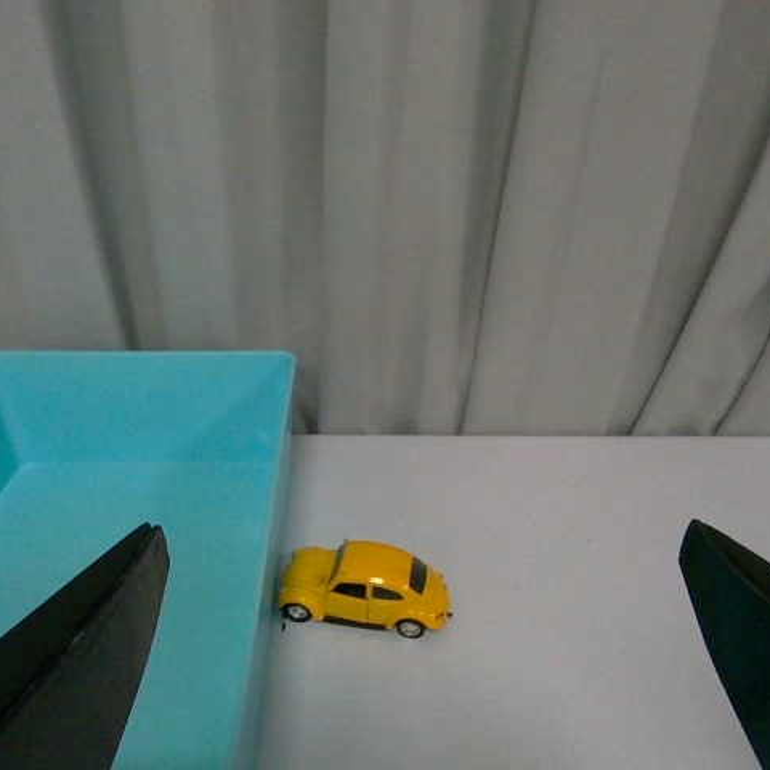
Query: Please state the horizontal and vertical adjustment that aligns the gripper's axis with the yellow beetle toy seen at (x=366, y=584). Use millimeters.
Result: 2 millimeters left / 218 millimeters down
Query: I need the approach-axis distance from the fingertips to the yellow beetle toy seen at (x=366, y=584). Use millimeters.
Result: roughly 195 millimeters
